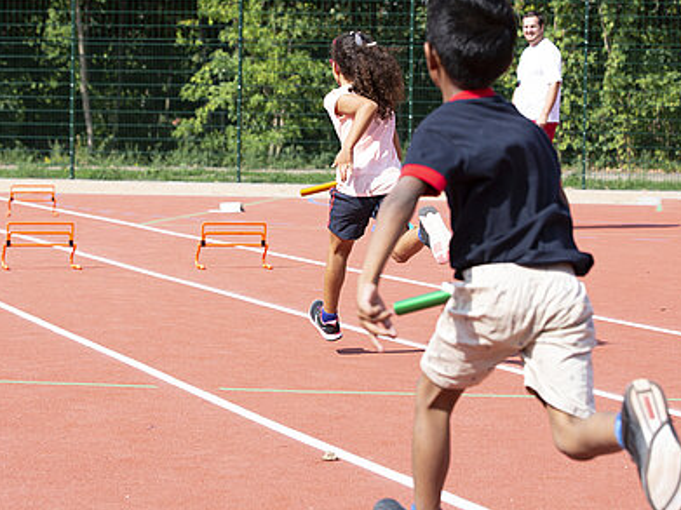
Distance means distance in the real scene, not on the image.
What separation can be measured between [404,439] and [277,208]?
41.7 ft

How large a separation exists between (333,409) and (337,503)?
1.57 meters

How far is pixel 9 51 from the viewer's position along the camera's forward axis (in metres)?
24.2

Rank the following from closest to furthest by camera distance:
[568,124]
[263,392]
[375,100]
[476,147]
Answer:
[476,147], [263,392], [375,100], [568,124]

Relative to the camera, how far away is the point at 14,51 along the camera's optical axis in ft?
79.3

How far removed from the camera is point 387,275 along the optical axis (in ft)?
39.0

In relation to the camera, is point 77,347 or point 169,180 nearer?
point 77,347

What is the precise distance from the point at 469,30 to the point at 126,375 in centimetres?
399

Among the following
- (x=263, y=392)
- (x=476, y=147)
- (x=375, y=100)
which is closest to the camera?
(x=476, y=147)

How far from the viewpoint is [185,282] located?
11.4 meters

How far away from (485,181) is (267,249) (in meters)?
9.35

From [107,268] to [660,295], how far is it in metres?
4.83

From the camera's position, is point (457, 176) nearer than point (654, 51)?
Yes

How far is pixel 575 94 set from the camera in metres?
22.8

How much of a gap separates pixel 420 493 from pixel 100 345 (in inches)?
178

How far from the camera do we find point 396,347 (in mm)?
8652

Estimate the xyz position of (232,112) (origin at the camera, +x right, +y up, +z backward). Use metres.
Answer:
(-1.83, 2.43, -23.27)

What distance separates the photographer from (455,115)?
4217mm

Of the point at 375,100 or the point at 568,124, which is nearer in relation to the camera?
the point at 375,100

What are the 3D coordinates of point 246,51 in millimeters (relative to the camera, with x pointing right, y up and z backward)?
(-1604, 3477, -23370)

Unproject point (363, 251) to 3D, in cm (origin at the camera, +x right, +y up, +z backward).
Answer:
(23, 4, -1387)

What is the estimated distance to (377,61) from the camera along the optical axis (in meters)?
8.51

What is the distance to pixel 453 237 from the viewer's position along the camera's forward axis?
431 cm
